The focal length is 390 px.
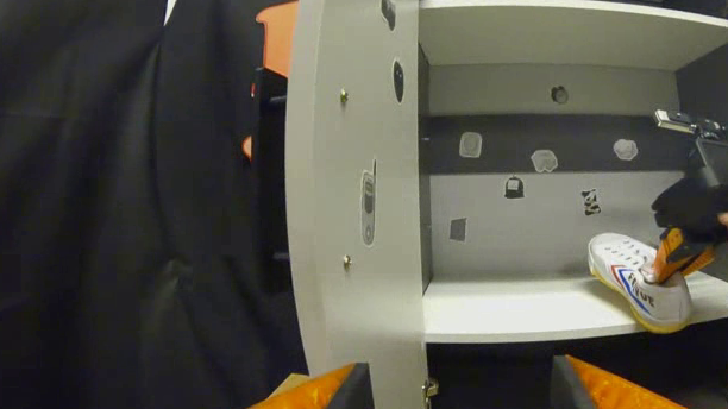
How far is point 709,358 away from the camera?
359 millimetres

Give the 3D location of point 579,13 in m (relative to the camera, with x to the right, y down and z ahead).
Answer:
(0.242, -0.263, 0.345)

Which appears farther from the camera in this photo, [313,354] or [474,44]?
[474,44]

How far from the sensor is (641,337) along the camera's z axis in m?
0.496

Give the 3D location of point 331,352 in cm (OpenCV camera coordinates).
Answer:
(-1.8, 7.6, 16.2)

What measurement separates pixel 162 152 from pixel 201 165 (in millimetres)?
153

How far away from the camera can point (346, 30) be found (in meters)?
0.187

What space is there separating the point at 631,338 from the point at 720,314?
26.1cm

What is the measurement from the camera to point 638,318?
0.323 meters

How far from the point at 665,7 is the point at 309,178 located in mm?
733

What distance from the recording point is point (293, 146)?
159mm

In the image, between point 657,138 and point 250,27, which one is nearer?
point 657,138

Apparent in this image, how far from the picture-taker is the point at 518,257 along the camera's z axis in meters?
0.612

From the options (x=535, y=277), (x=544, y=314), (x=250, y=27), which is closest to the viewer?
(x=544, y=314)

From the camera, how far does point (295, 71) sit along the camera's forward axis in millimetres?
159

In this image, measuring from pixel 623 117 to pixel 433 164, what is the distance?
1.140ft

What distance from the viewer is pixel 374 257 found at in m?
0.232

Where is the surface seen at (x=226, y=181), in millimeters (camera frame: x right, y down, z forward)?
(-404, -72, 1056)

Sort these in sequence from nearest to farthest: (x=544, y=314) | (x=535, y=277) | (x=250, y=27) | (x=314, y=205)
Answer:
(x=314, y=205)
(x=544, y=314)
(x=535, y=277)
(x=250, y=27)

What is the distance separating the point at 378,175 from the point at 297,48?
111 millimetres

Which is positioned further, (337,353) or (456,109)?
(456,109)

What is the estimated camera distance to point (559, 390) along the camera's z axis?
0.113m

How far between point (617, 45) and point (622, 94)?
13.4 centimetres
